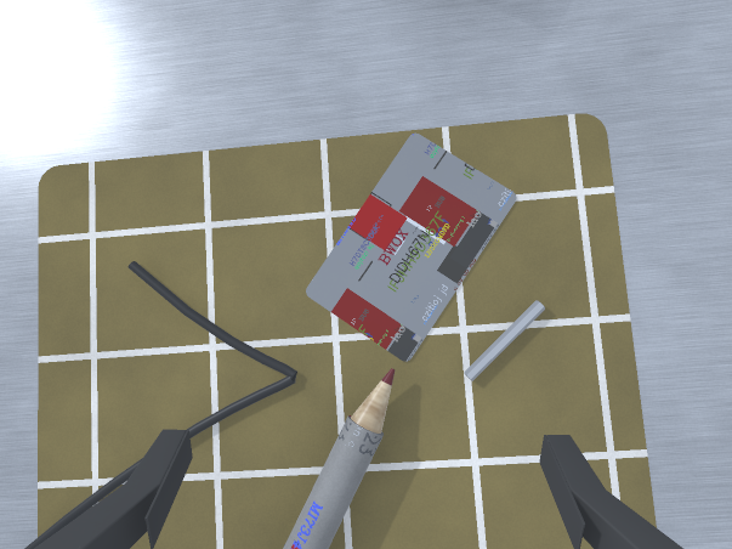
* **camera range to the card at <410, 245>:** 23.8 cm.
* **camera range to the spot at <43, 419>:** 24.5 cm.
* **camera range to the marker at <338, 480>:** 21.5 cm.
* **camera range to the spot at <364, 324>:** 23.6 cm.
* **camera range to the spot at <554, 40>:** 24.4 cm.
